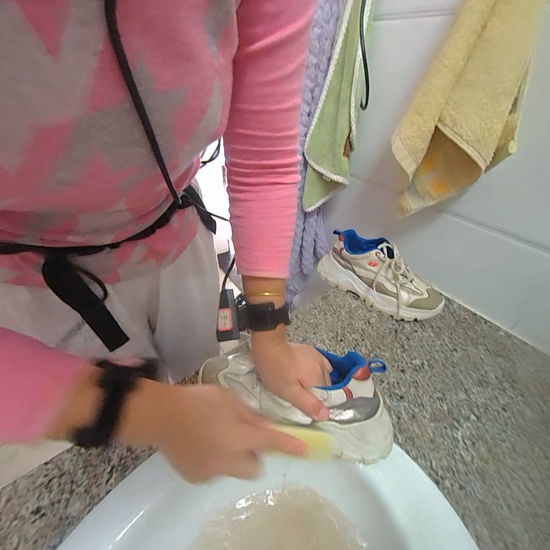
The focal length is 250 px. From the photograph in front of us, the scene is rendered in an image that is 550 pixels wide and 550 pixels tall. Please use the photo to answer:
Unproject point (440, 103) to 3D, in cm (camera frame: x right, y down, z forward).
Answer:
(24.3, -25.5, 37.0)

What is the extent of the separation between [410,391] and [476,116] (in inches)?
16.43

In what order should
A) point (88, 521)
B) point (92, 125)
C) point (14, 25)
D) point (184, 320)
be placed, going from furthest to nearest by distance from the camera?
point (184, 320)
point (88, 521)
point (92, 125)
point (14, 25)

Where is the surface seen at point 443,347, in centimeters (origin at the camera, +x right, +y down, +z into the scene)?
(31.5, 13.5, 48.1)

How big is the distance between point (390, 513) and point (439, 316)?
0.370 metres

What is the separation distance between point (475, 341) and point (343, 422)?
1.222 ft

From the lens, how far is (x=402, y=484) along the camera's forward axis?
31.4 centimetres

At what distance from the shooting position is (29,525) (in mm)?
273

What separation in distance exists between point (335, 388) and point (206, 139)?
290mm

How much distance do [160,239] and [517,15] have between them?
21.16 inches

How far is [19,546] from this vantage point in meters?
0.261

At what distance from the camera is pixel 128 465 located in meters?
0.315

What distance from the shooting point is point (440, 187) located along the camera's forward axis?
17.81 inches

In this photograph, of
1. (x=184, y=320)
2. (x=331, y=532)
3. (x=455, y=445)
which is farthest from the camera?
(x=184, y=320)

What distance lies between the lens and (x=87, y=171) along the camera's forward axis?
6.66 inches

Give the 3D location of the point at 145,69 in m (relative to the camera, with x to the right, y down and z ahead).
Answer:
(-0.077, -0.123, 0.145)

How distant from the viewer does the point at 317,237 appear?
80.5cm

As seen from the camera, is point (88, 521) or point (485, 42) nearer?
point (88, 521)

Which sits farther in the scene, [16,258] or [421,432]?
[421,432]

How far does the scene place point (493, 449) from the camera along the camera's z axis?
35.7cm

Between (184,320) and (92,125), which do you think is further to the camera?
(184,320)

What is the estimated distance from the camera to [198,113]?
7.25 inches

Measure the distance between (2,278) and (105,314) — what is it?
12.1 cm
